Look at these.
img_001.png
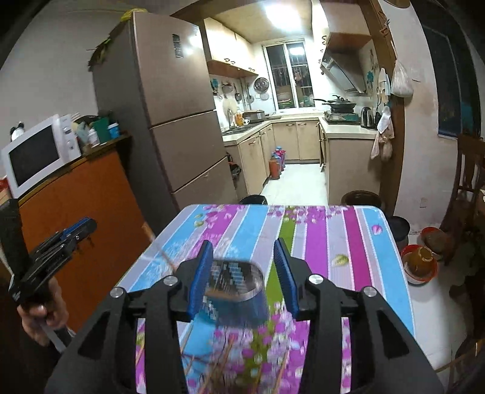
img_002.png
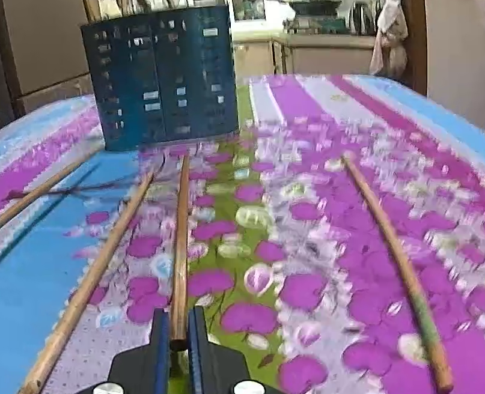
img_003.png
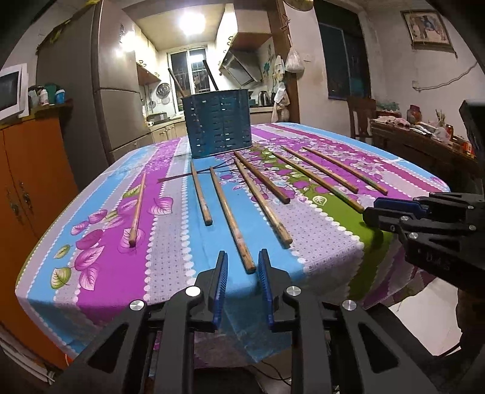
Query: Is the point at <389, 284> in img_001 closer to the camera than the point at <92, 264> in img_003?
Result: nope
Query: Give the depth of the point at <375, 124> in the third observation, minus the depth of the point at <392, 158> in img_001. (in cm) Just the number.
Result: -18.7
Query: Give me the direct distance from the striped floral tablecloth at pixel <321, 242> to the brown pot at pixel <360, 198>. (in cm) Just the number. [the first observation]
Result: 125.8
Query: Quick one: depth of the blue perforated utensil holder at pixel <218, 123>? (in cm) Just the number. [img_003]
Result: 36.9
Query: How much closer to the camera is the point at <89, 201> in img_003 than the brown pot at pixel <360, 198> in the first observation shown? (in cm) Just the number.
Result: 112.4
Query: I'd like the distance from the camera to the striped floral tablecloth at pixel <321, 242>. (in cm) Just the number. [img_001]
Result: 46.5
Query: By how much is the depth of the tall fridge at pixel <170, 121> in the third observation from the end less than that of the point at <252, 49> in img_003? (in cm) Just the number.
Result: 96.8
